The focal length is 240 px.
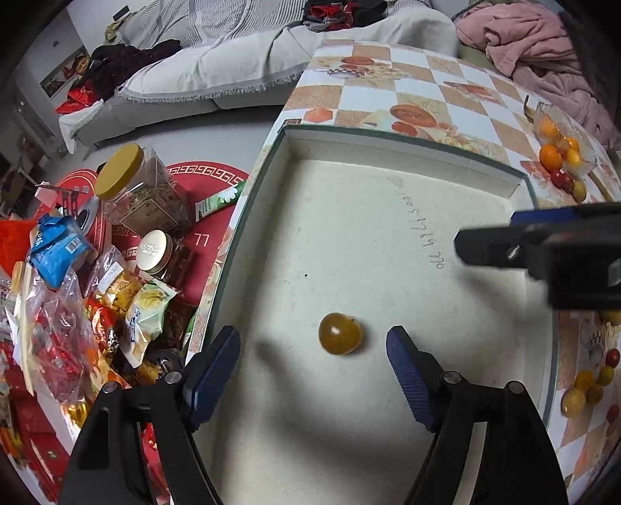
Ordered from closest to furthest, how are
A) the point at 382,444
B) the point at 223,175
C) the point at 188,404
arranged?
the point at 188,404 < the point at 382,444 < the point at 223,175

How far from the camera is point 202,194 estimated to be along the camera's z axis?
1.448 feet

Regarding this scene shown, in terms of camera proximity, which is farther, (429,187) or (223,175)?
(223,175)

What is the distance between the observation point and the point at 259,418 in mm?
120

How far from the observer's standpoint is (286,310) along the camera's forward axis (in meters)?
0.143

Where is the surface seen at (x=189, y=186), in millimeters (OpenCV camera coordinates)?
(-273, -175, 459)

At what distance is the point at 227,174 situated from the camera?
0.455 metres

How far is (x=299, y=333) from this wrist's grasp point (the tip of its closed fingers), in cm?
1.1

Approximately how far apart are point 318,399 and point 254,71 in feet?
3.282

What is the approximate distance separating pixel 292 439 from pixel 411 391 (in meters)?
0.081

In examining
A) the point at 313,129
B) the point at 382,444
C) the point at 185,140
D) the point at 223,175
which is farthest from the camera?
the point at 185,140

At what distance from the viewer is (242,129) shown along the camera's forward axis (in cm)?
104.0

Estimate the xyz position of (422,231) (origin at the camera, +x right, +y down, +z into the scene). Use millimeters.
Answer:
(76, -23, 153)

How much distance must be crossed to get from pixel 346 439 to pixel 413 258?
0.120m

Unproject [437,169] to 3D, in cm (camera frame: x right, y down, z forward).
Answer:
(10.1, -7.7, 16.4)

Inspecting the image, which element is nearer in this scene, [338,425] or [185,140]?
[338,425]

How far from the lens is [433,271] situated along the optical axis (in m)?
0.142

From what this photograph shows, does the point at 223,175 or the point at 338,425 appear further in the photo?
the point at 223,175

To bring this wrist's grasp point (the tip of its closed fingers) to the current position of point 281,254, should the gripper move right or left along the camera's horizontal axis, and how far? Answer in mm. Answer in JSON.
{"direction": "left", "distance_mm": 21}

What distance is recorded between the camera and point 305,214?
0.548 feet

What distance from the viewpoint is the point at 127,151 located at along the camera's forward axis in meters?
0.269

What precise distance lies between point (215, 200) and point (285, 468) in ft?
1.425

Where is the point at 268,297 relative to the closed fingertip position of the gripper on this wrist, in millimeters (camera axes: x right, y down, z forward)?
(-28, -15, 17)

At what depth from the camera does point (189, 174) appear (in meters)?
0.475

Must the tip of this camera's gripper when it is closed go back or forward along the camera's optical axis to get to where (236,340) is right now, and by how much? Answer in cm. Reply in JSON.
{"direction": "back", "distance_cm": 2.4}

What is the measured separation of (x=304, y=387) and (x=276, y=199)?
129mm

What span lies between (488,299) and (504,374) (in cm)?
5.5
